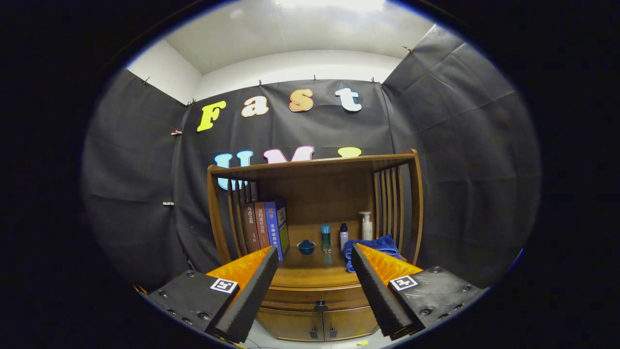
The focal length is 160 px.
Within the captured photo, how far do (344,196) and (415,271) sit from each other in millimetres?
617

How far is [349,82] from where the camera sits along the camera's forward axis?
1.276m

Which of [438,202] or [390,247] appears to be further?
[438,202]

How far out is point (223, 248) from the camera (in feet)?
1.148

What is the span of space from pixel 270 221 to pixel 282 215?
9.0 centimetres

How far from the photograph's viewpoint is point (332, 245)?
65.4 centimetres

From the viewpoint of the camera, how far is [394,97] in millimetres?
1143

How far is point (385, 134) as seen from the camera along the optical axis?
114.9cm

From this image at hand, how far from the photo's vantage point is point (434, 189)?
76.8 cm

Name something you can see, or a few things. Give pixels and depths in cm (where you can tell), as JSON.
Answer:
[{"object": "dark-capped white bottle", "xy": [343, 236], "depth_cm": 57.3}, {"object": "pump bottle", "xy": [366, 225], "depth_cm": 59.1}, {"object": "small blue bowl", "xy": [306, 246], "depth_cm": 57.0}, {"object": "blue towel", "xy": [379, 244], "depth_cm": 47.3}, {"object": "dark knob", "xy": [320, 305]}]

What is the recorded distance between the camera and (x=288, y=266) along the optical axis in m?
0.473

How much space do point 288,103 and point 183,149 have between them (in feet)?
3.360

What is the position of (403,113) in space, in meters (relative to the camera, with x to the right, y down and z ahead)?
(0.761, -0.651, 1.060)

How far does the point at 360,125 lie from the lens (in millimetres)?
1162

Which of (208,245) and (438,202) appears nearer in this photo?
(438,202)

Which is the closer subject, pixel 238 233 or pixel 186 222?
pixel 238 233

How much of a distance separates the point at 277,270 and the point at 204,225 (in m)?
0.890

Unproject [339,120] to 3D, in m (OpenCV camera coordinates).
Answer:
(0.210, -0.547, 1.162)
